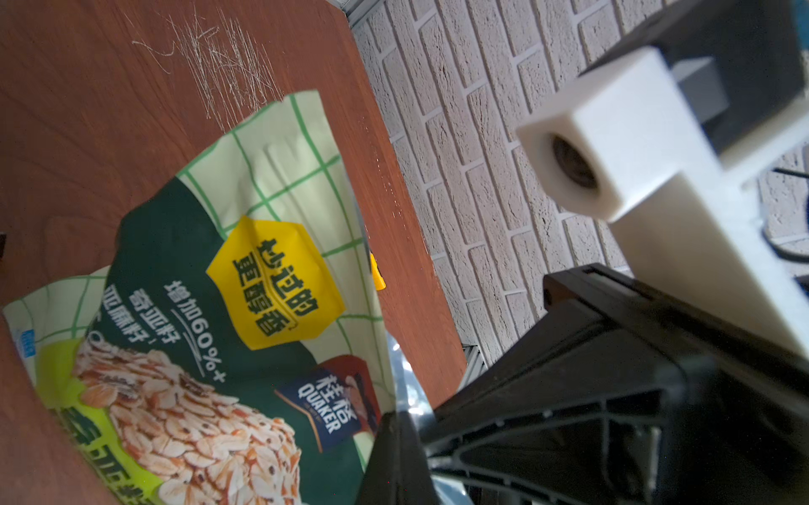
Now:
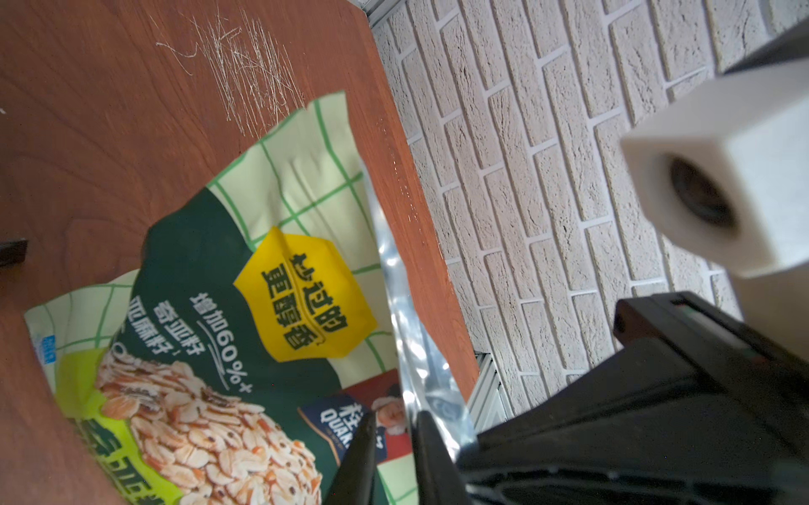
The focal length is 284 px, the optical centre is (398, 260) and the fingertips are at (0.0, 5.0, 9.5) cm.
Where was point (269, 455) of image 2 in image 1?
[249, 434]
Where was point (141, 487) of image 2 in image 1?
[120, 476]
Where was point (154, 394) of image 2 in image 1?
[132, 383]
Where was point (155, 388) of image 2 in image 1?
[132, 377]
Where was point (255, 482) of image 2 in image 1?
[236, 463]
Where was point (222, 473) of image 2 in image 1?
[203, 456]
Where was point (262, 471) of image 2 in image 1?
[243, 450]
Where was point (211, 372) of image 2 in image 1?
[188, 359]
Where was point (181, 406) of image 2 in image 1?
[160, 392]
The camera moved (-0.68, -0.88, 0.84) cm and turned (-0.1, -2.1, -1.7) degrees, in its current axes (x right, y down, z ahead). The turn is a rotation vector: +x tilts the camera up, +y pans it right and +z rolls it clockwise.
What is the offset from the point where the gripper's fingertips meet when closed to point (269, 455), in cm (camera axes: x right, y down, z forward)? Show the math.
In image 1: (249, 434)
Lens distortion: small
With the camera's turn undone = (249, 434) rotated by (0.1, 2.1, 1.7) degrees = (257, 426)
Parallax in y = 426 - 455 = -29 px
Pixels from centre = 426 - 260 = 166 px
Depth = (focal length * move down - pixels from centre * move ahead) / parallax = (284 * (-0.88) - 166 * 0.84) / (-29) = (-249.92 - 139.44) / (-29) = -389.36 / (-29) = 13.4 cm
Right of the camera: about -6.1 cm
Down from the camera: about 8.6 cm
Offset = (right, down, depth) - fingertips = (-6.1, 8.6, 13.4) - (0.0, 5.0, 9.5) = (-6.1, 3.6, 3.9) cm
Is that point where the fingertips would close? no
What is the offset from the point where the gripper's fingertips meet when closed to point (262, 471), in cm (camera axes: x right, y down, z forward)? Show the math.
In image 1: (243, 450)
Lens distortion: small
With the camera's turn undone = (243, 450) rotated by (0.1, 2.1, 1.7) degrees = (251, 441)
Parallax in y = 441 - 471 = -30 px
Pixels from centre = 441 - 260 = 181 px
Depth = (focal length * move down - pixels from centre * move ahead) / parallax = (284 * (-0.88) - 181 * 0.84) / (-30) = (-249.92 - 152.04) / (-30) = -401.96 / (-30) = 13.4 cm
Right of the camera: about -6.4 cm
Down from the camera: about 9.3 cm
Offset = (right, down, depth) - fingertips = (-6.4, 9.3, 13.4) - (0.0, 5.0, 9.5) = (-6.4, 4.3, 3.9) cm
Is that point where the fingertips would close? no
